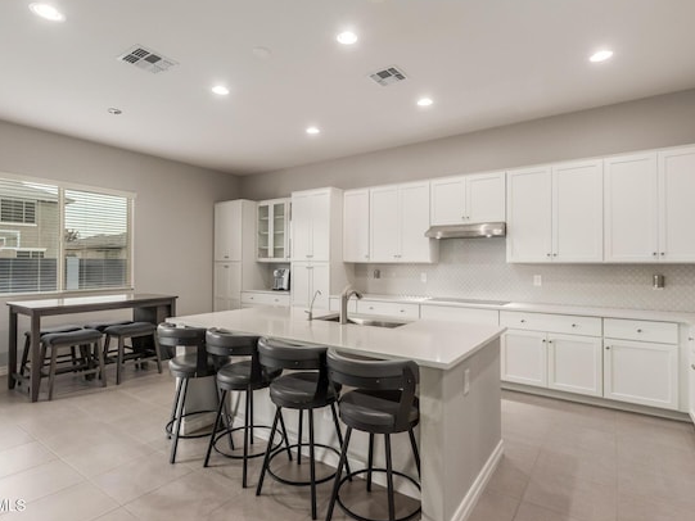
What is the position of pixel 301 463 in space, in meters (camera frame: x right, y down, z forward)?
(-0.32, 1.39, 2.66)

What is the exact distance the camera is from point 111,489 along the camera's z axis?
232 cm

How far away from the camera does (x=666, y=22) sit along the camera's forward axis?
2.63 meters

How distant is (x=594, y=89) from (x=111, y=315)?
21.1ft

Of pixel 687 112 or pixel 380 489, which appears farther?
pixel 687 112

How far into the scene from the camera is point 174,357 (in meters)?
2.95

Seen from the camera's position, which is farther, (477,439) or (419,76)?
(419,76)

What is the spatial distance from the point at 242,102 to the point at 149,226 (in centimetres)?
296

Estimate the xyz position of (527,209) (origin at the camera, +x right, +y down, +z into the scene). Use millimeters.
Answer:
(1951, -553, 4191)

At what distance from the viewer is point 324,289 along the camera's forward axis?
5.59 metres

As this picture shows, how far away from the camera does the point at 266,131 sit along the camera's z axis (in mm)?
4850

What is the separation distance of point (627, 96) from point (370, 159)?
311 centimetres

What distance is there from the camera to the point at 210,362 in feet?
8.82

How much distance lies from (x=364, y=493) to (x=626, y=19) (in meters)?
3.51

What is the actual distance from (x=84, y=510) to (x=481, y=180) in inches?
175

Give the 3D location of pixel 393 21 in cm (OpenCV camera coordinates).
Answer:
(32, -163, 261)

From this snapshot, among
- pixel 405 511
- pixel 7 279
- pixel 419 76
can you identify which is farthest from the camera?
pixel 7 279

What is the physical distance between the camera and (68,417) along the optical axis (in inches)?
134

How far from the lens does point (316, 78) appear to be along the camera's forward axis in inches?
136

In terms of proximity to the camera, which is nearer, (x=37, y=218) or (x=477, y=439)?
(x=477, y=439)

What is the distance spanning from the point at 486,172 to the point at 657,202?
160 centimetres

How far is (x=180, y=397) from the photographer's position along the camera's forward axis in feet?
9.78

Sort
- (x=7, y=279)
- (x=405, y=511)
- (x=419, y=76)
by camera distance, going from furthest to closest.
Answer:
(x=7, y=279)
(x=419, y=76)
(x=405, y=511)
